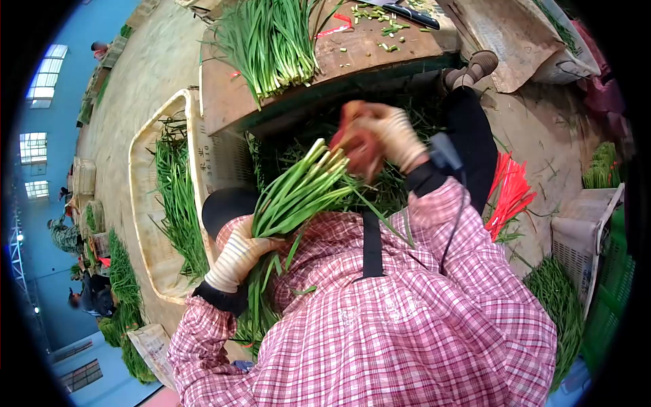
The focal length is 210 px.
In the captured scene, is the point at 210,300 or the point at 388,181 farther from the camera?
the point at 388,181

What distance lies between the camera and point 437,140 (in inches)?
11.17

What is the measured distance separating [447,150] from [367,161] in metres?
0.144

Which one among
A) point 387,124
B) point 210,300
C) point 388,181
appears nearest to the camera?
point 210,300

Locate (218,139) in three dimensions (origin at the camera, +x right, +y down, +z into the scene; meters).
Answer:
(-0.351, -0.228, 0.599)

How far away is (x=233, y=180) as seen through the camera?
64.1 centimetres

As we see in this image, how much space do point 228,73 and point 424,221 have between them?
0.513m

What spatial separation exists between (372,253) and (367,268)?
0.103ft

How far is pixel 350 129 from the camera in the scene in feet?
1.159

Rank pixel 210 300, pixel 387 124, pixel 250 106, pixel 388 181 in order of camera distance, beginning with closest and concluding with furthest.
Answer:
pixel 210 300 < pixel 387 124 < pixel 250 106 < pixel 388 181

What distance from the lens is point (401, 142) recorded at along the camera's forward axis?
0.999 feet

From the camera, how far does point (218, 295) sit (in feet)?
0.896

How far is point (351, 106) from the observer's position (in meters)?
0.341

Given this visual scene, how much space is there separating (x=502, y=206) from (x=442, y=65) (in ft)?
1.808

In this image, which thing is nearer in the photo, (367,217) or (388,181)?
(367,217)

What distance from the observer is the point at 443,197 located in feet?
0.903

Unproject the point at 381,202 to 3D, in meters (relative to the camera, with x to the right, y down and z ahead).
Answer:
(0.166, -0.018, 0.594)

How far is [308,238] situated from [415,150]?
0.891 ft

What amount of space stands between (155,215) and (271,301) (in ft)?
2.292

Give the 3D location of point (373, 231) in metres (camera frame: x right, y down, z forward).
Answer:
(0.091, 0.043, 0.382)

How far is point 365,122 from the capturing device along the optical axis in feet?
1.102

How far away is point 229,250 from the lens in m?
0.294
